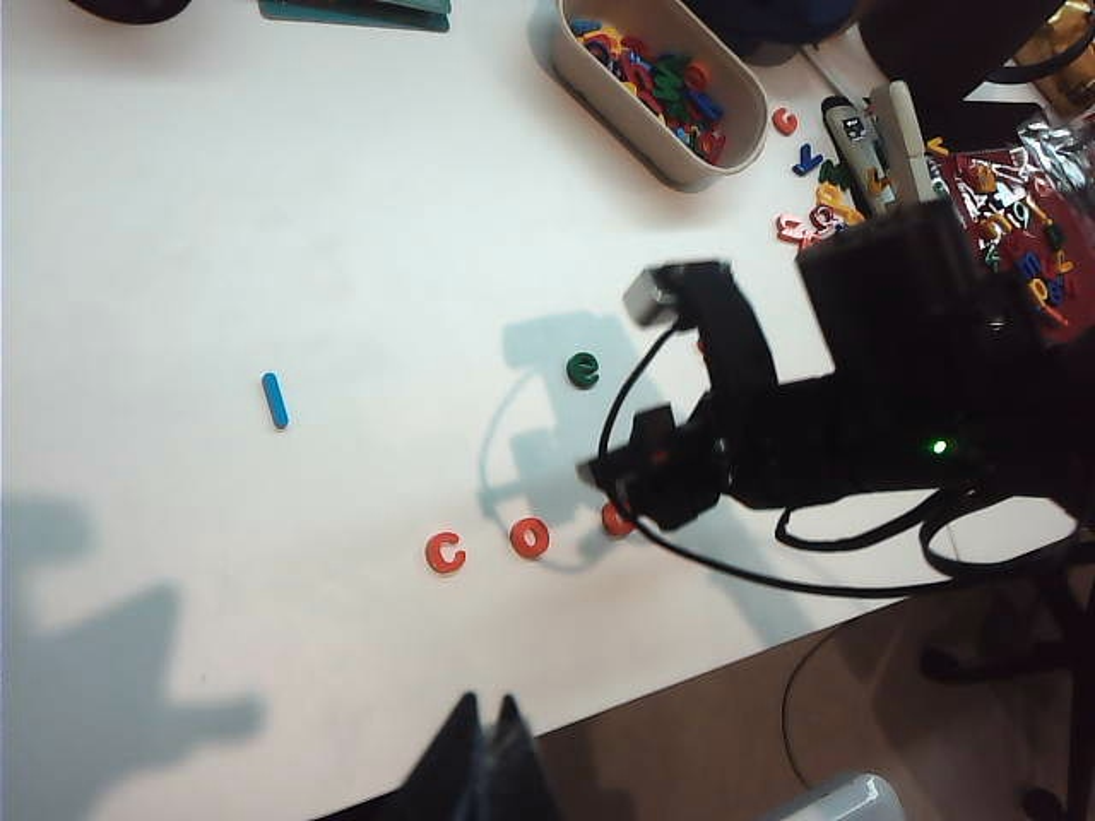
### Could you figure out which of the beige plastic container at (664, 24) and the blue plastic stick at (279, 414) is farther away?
The beige plastic container is further.

